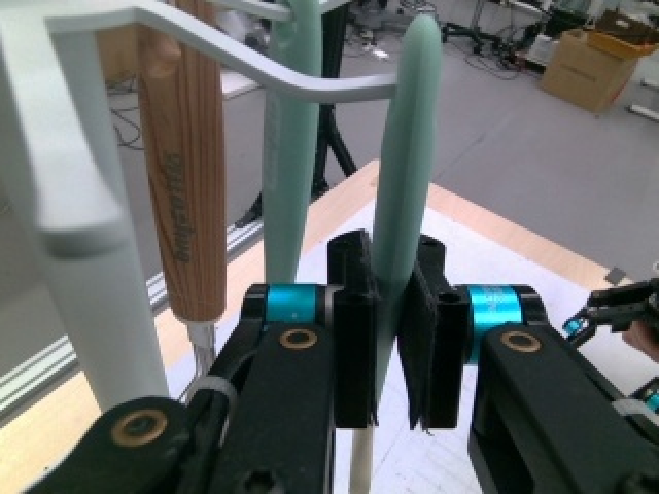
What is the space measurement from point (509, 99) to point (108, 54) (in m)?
2.287

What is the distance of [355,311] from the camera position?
80 mm

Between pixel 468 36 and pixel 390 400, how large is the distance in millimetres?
3664

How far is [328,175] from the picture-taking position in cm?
194.4

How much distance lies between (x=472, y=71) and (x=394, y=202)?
338.0 cm

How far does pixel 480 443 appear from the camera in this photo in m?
0.074

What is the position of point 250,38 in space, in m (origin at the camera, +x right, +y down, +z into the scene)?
(-0.424, -1.117, 2.385)

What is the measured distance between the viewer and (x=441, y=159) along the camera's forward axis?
7.023 ft

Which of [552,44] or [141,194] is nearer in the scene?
[141,194]

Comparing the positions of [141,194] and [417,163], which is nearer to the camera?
[417,163]

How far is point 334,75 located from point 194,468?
1.523m

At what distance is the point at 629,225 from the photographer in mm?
1951

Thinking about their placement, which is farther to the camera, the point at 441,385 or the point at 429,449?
the point at 429,449

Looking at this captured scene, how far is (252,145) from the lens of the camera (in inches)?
78.83

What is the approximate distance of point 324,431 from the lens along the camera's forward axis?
53 millimetres

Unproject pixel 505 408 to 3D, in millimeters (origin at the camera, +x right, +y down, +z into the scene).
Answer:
(25, 23, 63)

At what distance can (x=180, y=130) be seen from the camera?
11.1 centimetres

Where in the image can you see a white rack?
[56, 186]
